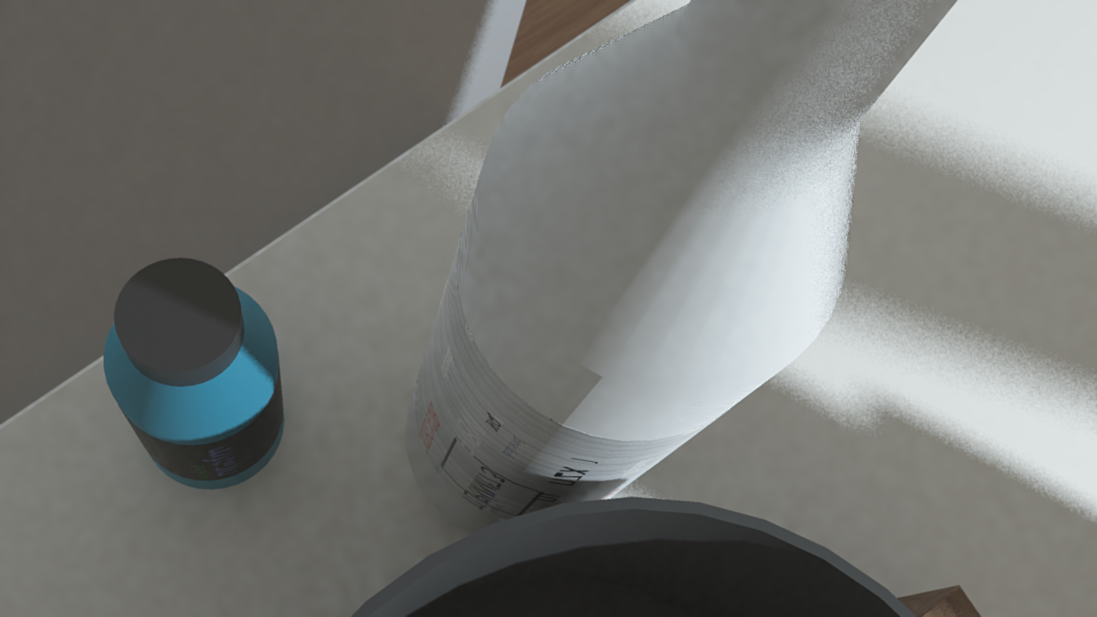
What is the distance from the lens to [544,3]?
1.29 m

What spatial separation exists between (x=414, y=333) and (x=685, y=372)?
20.8 centimetres

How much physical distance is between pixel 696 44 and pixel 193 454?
0.21 metres

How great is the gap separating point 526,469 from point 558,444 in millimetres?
30

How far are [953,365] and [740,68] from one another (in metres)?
0.32

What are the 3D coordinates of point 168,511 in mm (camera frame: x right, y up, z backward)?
(-124, -66, -357)

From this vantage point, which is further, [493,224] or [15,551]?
[15,551]

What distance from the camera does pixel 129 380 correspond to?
0.932 ft

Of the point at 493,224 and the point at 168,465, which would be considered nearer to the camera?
the point at 493,224

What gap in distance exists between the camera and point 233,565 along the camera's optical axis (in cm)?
35.5

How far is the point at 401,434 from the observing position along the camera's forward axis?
38.1cm

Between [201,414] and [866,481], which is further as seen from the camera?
[866,481]

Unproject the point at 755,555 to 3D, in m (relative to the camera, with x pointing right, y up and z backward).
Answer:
(0.055, -0.066, -0.292)

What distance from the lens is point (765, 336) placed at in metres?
0.20

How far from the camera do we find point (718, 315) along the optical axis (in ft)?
0.62

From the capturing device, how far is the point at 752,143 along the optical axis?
6.37 inches

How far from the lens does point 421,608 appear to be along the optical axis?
0.35 meters
